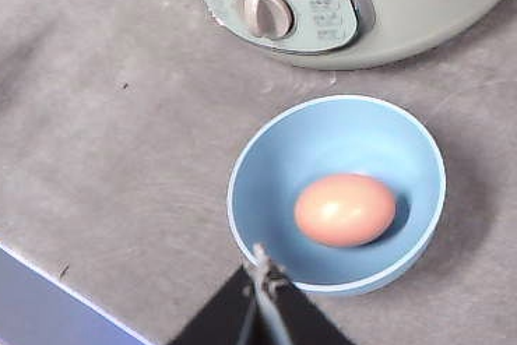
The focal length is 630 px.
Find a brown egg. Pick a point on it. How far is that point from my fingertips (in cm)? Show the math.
Where the fingertips would meet: at (259, 278), depth ≈ 13.4 cm
Brown egg: at (345, 211), depth ≈ 34.6 cm
Ahead = object depth - fingertip depth = 34.6 - 13.4 = 21.2 cm
Right of the fingertips ≈ 4.7 cm
Down from the fingertips ≈ 0.4 cm
Straight-line distance = √(ahead² + right² + down²) = √(21.2² + 4.7² + 0.4²) = 21.7 cm
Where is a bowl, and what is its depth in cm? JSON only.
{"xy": [261, 151], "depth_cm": 38.1}
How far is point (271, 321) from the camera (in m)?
0.104
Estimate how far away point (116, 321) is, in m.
0.406
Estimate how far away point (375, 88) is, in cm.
43.7
